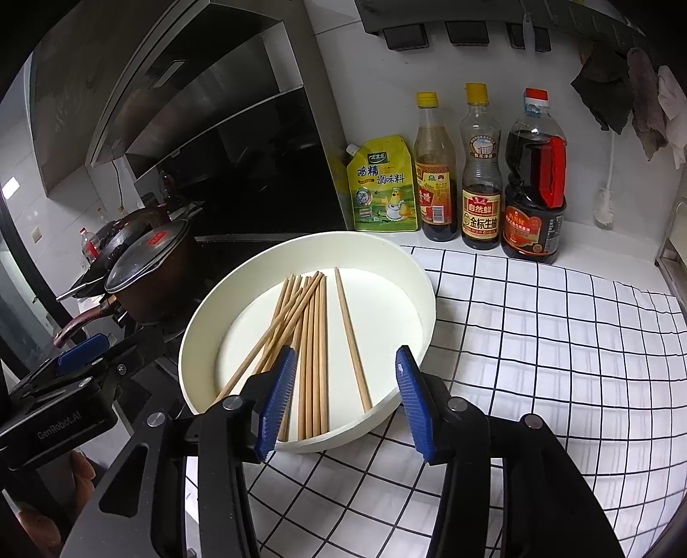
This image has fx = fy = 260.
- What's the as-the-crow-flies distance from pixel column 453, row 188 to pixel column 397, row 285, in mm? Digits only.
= 185
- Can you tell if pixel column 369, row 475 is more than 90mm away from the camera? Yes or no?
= yes
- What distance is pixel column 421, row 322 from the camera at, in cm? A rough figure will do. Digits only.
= 28
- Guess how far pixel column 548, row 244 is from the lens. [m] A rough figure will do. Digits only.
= 0.30
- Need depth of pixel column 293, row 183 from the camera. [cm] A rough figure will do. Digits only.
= 47
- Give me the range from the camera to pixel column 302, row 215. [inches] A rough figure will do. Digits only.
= 20
